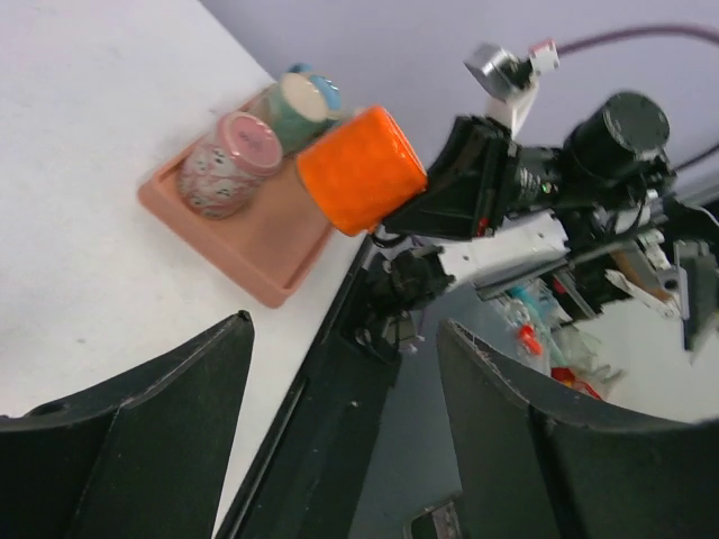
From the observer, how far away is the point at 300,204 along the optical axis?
695 millimetres

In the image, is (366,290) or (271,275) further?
(366,290)

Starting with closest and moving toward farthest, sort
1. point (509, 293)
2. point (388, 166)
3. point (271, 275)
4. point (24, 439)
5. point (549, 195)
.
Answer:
point (24, 439) → point (388, 166) → point (549, 195) → point (271, 275) → point (509, 293)

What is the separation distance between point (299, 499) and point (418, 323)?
0.377 m

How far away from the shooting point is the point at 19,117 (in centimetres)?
47.0

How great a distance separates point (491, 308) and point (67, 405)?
3.261 feet

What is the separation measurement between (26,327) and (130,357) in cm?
9.5

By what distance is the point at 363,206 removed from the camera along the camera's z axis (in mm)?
369

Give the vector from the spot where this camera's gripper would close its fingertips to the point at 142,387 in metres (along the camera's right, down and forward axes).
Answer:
(-0.037, 0.005, -0.064)

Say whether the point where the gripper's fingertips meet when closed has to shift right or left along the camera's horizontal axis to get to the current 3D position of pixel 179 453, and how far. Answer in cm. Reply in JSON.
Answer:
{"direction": "left", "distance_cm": 3.2}

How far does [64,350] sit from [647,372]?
2.705 metres

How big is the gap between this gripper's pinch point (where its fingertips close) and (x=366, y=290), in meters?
0.571

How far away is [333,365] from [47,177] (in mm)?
409

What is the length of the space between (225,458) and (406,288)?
0.536m

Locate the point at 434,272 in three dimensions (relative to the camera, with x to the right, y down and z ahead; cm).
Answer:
(10.8, -0.3, 61.8)

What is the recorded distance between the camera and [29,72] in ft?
1.628

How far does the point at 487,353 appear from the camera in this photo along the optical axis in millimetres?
106

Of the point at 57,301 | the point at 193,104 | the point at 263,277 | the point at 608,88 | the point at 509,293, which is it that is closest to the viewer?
the point at 57,301

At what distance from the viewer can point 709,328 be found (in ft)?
2.240

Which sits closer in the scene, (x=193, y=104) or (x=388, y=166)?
(x=388, y=166)

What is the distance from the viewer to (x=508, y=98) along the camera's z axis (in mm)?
352

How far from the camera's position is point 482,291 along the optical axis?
0.960 m

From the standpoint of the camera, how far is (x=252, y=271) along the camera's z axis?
0.555 meters

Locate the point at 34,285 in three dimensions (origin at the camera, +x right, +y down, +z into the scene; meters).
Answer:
(-0.309, 0.011, 0.418)

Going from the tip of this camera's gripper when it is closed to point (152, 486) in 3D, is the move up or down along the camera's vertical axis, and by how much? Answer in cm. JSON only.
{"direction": "down", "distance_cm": 2.2}

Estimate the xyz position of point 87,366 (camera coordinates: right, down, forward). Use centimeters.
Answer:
(-26.0, 8.9, 42.2)

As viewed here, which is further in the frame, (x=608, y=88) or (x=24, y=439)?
(x=608, y=88)
